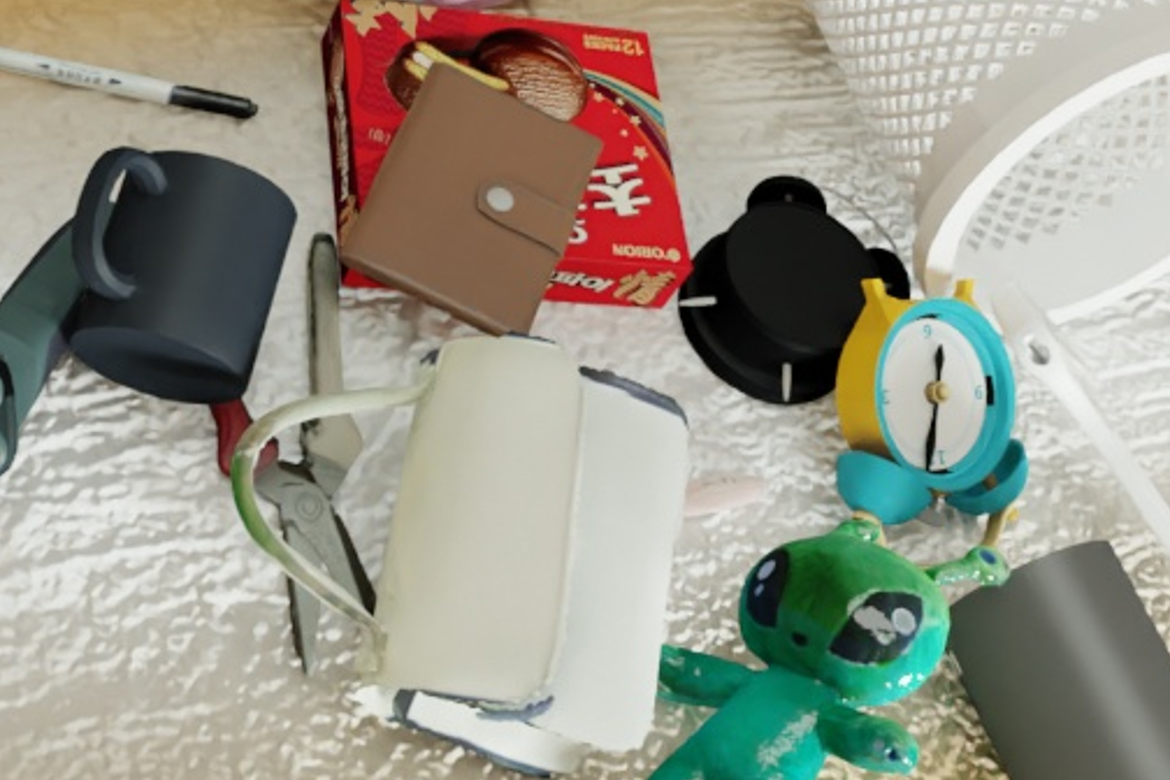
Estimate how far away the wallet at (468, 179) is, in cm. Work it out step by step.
Edge pixels: (518, 99), (424, 303)
Physical size ~ 9.7 cm
Size in pixels = sqrt((518 - 424)**2 + (303 - 99)**2) = 225 px
Focal length ~ 2130 px
Depth = focal length * physical size / size in pixels = 2130 * 9.7 / 225 = 91.8 cm
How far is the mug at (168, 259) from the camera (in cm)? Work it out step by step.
Edge pixels: (183, 151), (183, 403)
Physical size ~ 9.8 cm
Size in pixels = 403 - 151 = 252 px
Depth = focal length * physical size / size in pixels = 2130 * 9.8 / 252 = 82.8 cm
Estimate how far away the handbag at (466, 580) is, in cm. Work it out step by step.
Edge pixels: (240, 520), (683, 520)
Physical size ~ 16.8 cm
Size in pixels = 683 - 240 = 443 px
Depth = focal length * physical size / size in pixels = 2130 * 16.8 / 443 = 80.8 cm
